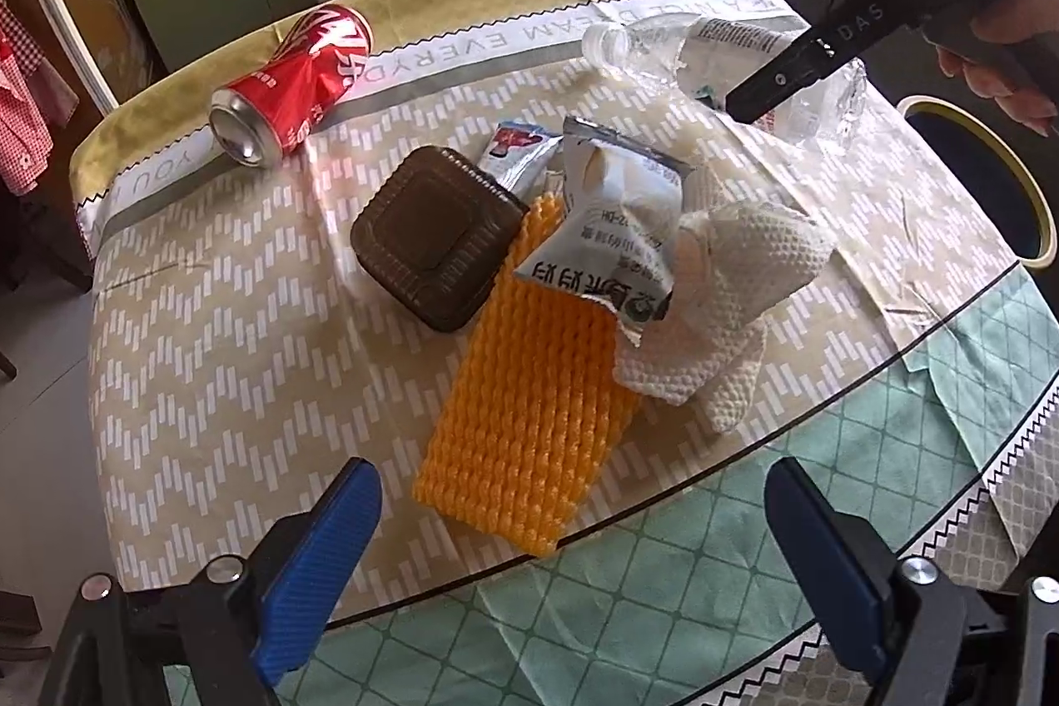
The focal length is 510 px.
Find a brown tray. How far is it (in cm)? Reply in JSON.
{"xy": [434, 236], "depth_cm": 19.6}
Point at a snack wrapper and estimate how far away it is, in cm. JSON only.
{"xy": [610, 215], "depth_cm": 16.4}
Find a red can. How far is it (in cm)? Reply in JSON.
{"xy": [294, 90], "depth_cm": 23.1}
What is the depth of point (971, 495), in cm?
19.2
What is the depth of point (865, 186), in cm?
28.0
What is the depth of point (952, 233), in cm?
27.0
